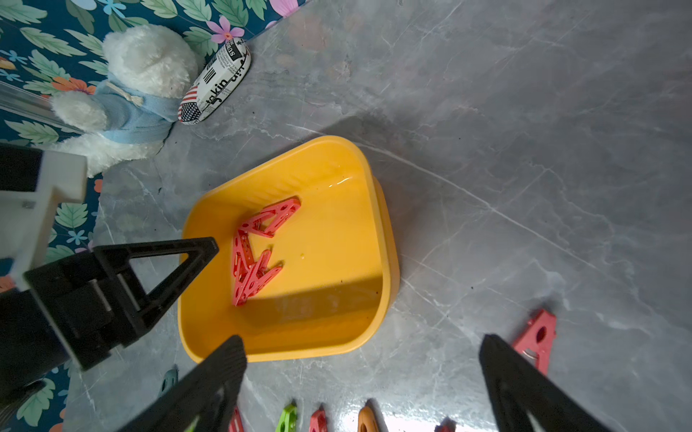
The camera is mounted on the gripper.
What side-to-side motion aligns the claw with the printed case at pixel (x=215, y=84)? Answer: 21.7 centimeters to the left.
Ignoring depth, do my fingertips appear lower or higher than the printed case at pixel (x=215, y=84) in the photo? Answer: Lower.
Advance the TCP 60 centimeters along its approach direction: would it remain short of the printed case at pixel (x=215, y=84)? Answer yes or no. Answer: No.
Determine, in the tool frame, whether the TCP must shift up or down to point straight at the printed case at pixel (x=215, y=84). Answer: Up.
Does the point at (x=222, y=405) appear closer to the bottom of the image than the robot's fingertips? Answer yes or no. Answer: Yes.
